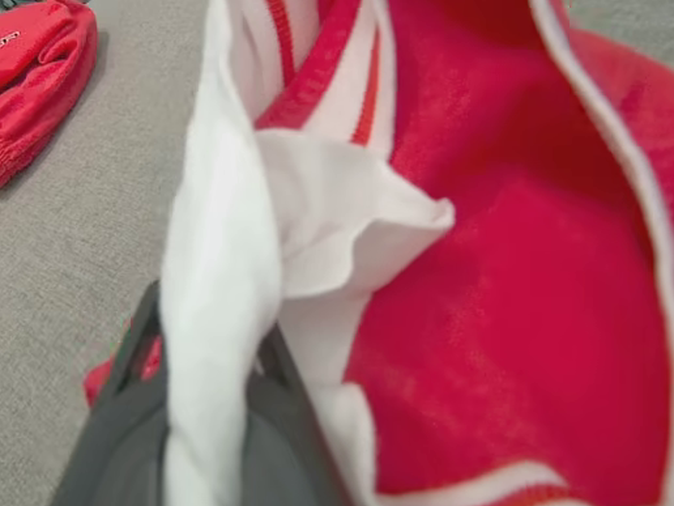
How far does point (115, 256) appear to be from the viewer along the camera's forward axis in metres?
0.23

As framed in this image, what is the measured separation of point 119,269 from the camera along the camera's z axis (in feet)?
0.74

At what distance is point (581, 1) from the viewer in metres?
0.23

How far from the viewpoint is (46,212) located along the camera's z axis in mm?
273

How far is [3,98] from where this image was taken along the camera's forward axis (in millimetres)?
333

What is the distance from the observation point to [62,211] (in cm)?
27.0

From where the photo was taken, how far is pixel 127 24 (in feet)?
1.30

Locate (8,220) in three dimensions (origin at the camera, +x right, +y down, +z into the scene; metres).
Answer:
(-0.156, -0.016, 0.284)

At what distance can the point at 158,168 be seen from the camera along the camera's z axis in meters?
0.26

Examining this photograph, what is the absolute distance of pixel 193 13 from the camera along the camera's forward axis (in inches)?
14.12
